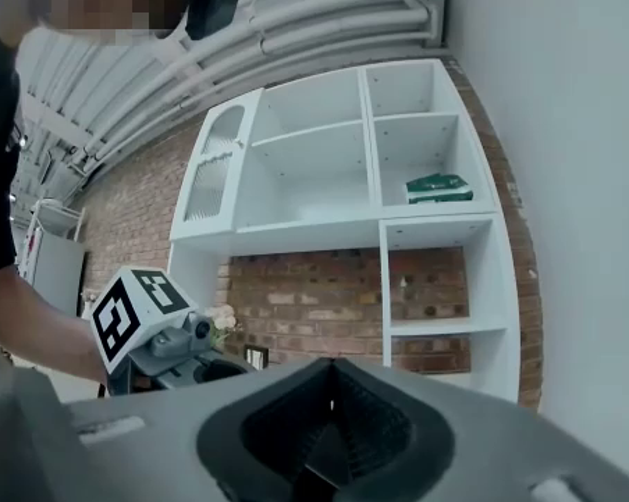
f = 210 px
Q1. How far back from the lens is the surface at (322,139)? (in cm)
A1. 65.7 cm

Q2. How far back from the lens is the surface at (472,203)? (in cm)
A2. 41.3 cm

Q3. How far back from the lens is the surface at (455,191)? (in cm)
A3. 44.2 cm

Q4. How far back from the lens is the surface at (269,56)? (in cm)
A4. 118.6 cm

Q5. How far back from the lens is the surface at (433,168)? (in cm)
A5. 70.5 cm

